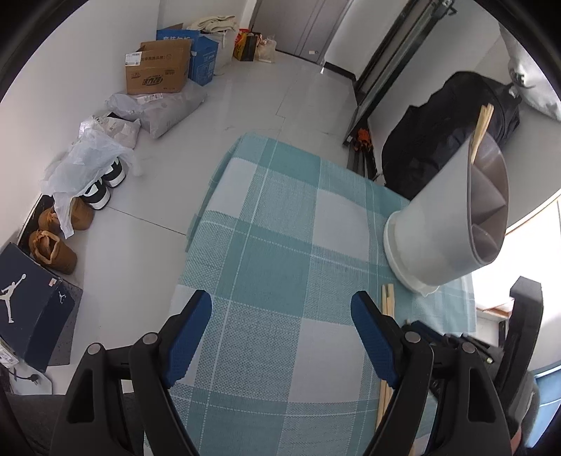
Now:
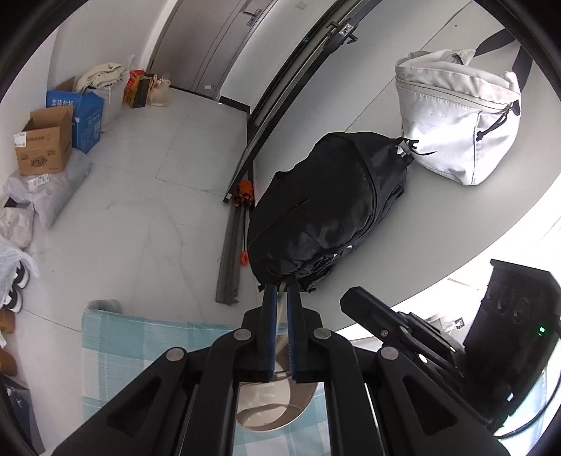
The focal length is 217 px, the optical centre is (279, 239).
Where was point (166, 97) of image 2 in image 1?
[273, 55]
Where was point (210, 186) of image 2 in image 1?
[329, 131]
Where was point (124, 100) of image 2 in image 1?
[233, 52]
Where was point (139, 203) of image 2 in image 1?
[260, 131]
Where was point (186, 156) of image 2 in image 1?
[302, 103]
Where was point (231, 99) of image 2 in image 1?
[336, 65]
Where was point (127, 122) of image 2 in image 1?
[238, 70]
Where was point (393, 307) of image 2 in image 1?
[522, 221]
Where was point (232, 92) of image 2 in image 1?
[336, 58]
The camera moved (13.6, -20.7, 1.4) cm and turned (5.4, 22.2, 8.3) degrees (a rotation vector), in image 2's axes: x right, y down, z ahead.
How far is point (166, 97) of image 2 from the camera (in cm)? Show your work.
Same point in image 1: (273, 55)
Lens distortion: too large to triangulate
Depth by eye: about 130.2 cm
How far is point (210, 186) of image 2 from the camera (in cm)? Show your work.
Same point in image 1: (329, 131)
Lens distortion: too large to triangulate
Depth by eye: about 110.1 cm
